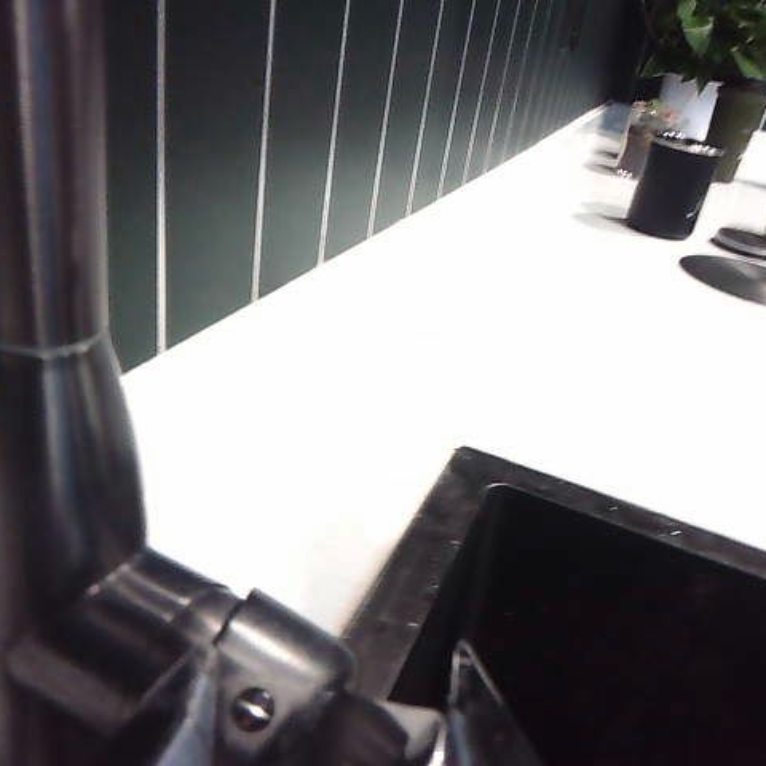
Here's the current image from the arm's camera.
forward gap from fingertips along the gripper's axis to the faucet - 5 centimeters
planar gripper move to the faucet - 6 centimeters left and 1 centimeter up
